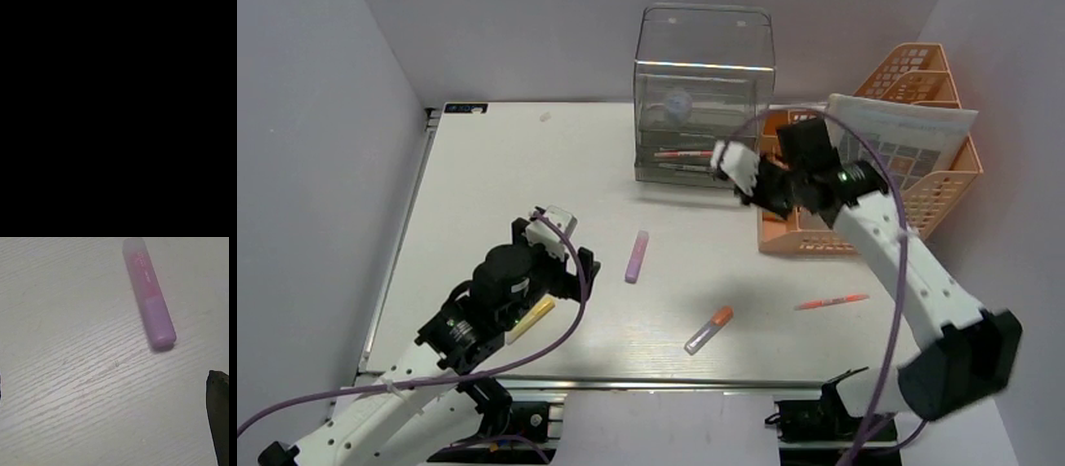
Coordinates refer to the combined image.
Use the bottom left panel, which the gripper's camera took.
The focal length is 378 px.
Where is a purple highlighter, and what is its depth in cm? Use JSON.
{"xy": [149, 291], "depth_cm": 35.8}
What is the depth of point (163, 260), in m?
0.386
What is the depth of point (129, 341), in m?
0.357
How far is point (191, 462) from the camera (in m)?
0.322
